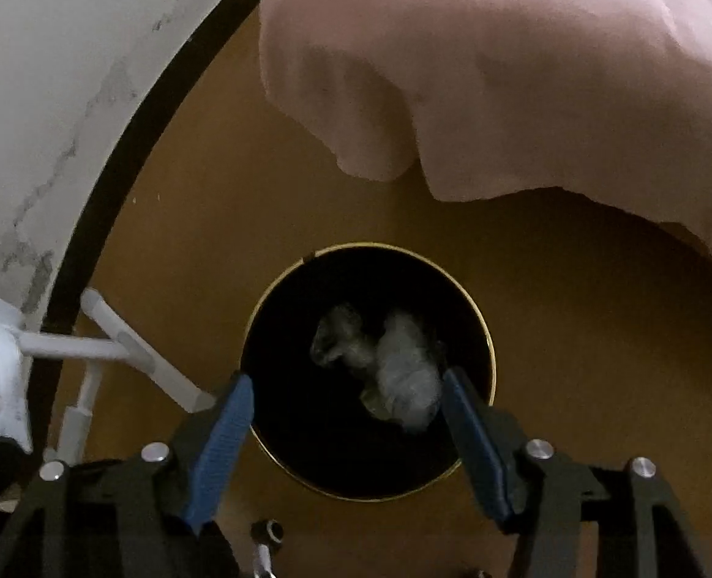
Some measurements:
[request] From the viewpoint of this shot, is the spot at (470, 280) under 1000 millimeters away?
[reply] yes
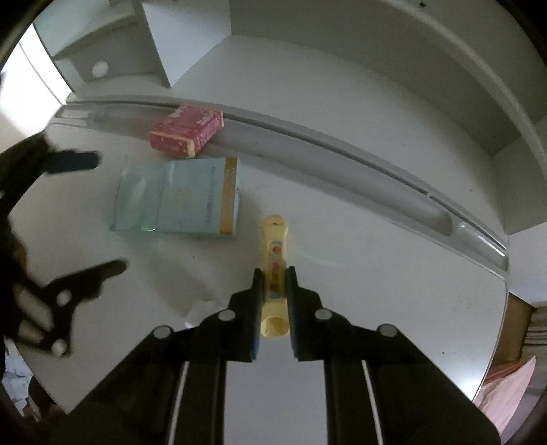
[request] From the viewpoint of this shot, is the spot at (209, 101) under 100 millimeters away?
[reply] no
